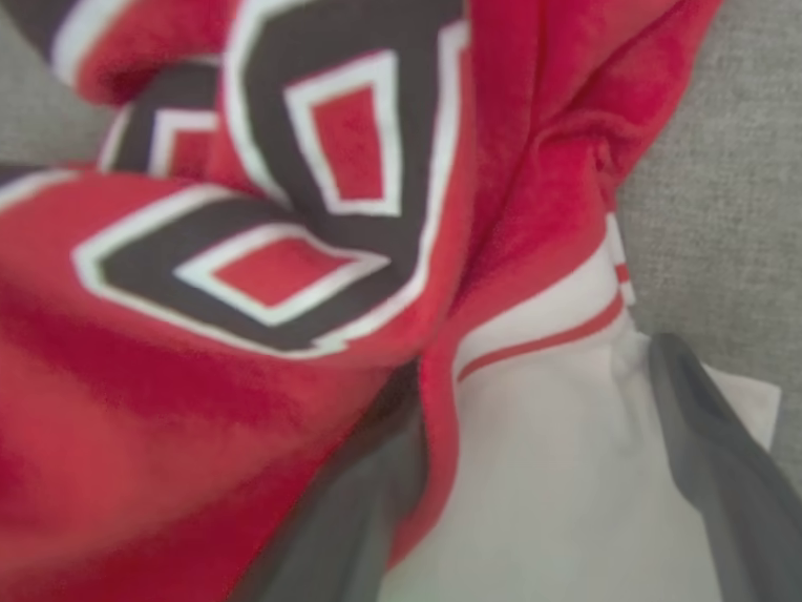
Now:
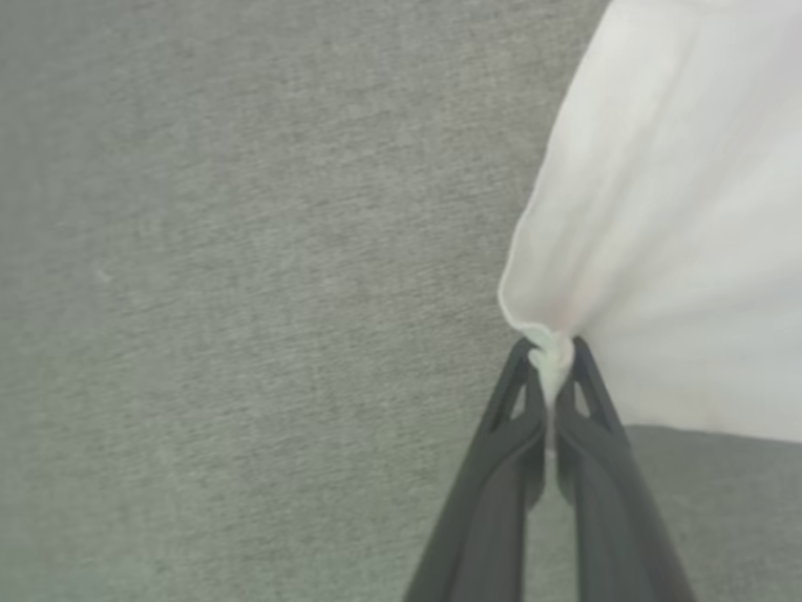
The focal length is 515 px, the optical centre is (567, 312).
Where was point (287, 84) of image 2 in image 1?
[743, 262]
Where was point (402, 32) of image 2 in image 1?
out of view
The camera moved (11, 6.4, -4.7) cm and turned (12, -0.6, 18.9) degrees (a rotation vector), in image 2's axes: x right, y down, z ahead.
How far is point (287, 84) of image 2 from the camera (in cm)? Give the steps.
Same point in image 1: (743, 262)
Lens distortion: small
With the camera's turn undone = (743, 262) rotated by (-12, 0.6, -18.9) degrees = (739, 313)
Parallax in x = 739 - 287 = 452 px
Pixels from centre = 739 - 567 = 172 px
Depth = (focal length * move right - pixels from centre * move ahead) / parallax = (515 * 11 - 172 * (-4.7)) / 452 = (5665 - (-808.4)) / 452 = 6473.4 / 452 = 14.3 cm
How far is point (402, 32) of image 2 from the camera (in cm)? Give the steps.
Same point in image 1: out of view, so can't triangulate
Depth by eye ~ 14.1 cm
